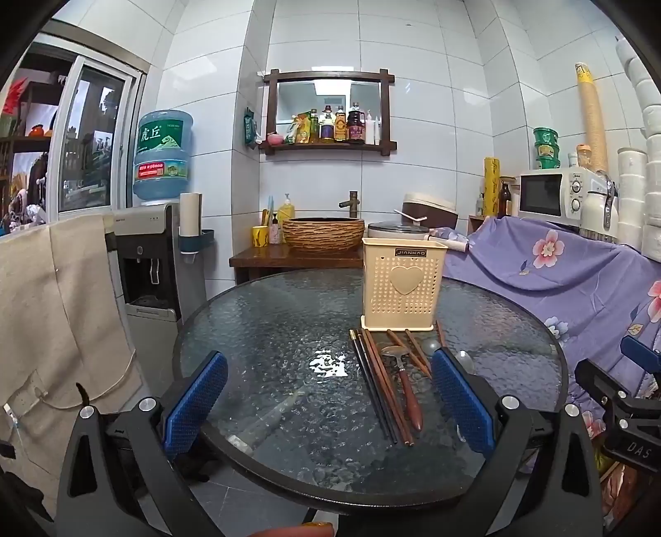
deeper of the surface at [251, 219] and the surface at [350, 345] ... the surface at [251, 219]
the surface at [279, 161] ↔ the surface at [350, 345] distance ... 50 inches
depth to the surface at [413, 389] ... 11 inches
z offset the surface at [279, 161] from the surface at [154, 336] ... 18 inches
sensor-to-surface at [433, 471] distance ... 7 inches
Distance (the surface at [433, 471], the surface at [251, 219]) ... 53 inches
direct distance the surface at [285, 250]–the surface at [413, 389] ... 39 inches
